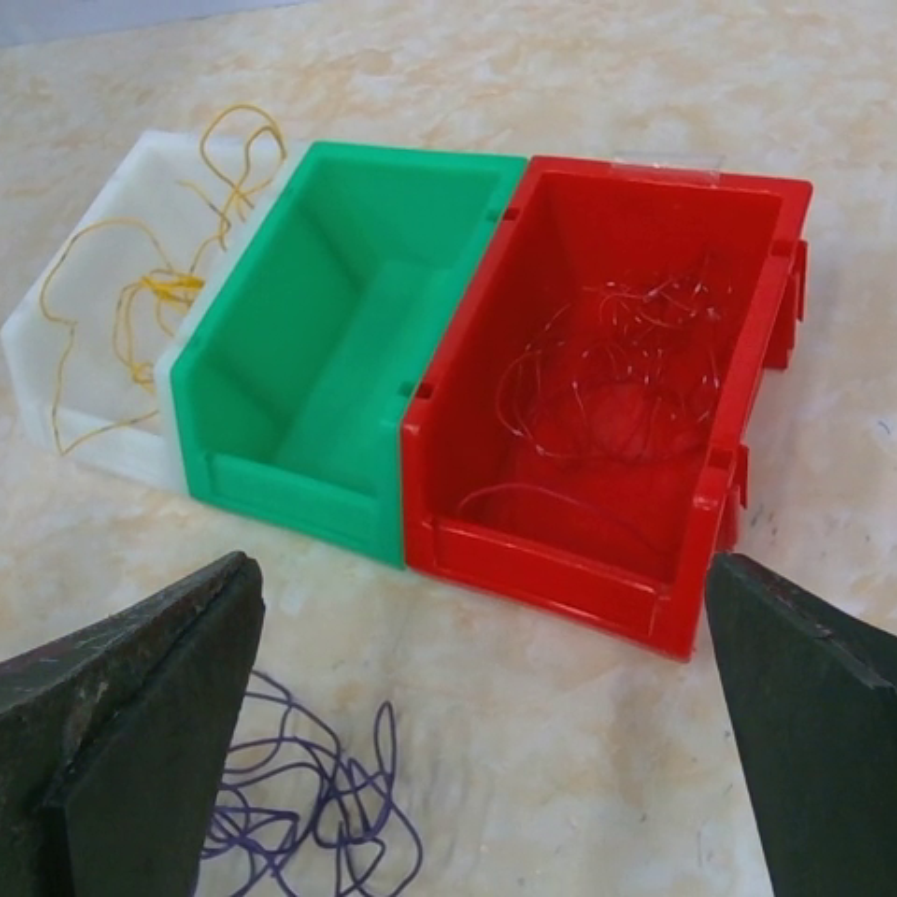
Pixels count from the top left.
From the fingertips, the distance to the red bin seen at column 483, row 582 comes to 17 cm.
